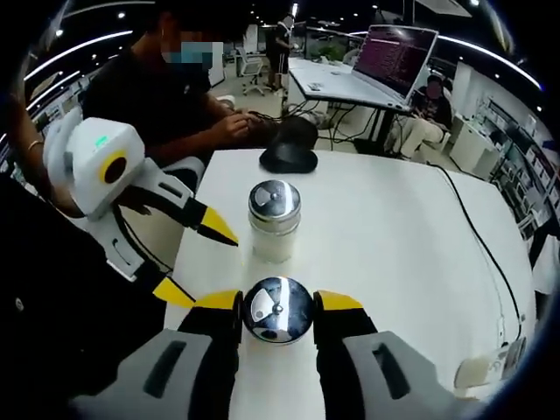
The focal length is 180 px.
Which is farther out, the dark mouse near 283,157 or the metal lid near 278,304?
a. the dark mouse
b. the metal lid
a. the dark mouse
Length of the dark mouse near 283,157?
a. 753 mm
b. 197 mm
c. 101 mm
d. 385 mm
c. 101 mm
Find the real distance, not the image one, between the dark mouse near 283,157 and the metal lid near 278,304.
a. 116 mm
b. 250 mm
b. 250 mm
